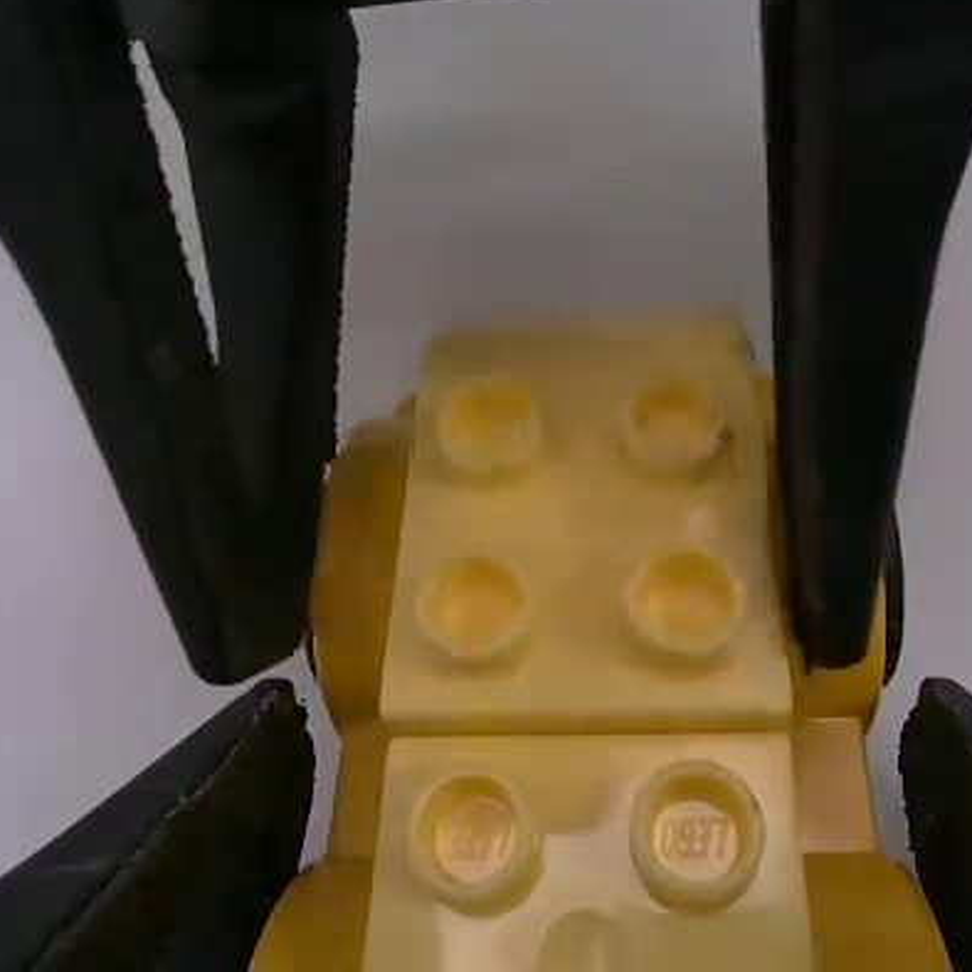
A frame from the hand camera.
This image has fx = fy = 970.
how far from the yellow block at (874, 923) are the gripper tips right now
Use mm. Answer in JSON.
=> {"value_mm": 33}
